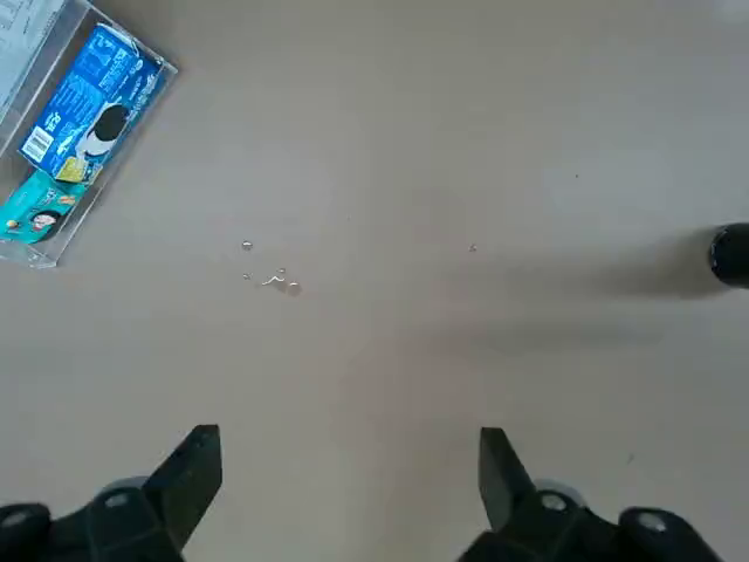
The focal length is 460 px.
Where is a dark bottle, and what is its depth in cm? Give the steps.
Location: (730, 253)
Edges: (728, 224), (728, 285)
Span in pixels = 285 - 224 = 61 px
True span ~ 7.9 cm
Depth = focal length * true span / span in pixels = 460 * 7.9 / 61 = 59.6 cm
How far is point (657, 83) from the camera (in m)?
0.565
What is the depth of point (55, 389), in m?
0.627
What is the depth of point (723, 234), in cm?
58.2
